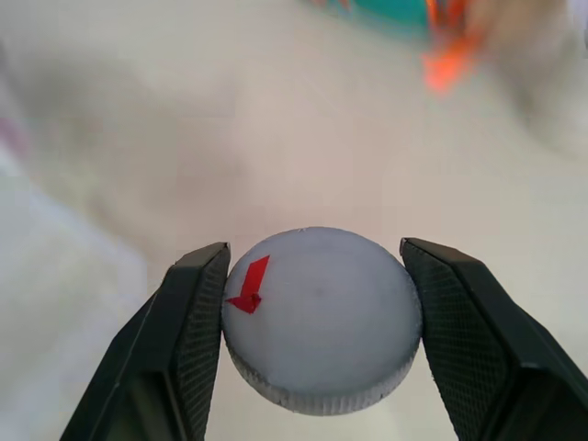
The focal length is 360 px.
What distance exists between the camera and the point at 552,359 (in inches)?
2.28

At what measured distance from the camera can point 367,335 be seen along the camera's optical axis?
7.7cm

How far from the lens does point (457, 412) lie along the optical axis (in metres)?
0.071

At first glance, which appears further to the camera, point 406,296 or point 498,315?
point 406,296

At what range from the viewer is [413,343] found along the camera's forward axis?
0.262 ft

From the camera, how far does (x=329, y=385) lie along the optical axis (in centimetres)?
7.1

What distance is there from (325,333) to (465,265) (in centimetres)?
3.2

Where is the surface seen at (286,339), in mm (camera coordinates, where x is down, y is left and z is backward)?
(25, 1, -77)

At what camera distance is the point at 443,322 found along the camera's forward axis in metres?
0.077

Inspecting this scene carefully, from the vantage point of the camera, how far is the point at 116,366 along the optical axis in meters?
0.060

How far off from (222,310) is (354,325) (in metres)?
0.031

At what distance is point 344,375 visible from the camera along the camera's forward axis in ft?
0.236

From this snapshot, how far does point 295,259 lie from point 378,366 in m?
0.031

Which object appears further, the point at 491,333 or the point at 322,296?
the point at 322,296

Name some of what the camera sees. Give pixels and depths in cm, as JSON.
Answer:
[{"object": "round grey lid", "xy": [322, 317], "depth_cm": 7.9}]

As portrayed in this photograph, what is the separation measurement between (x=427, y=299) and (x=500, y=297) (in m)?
0.021

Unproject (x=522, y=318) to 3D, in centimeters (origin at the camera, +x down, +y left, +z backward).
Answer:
(1.7, -4.0, -6.3)

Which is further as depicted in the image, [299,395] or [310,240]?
[310,240]
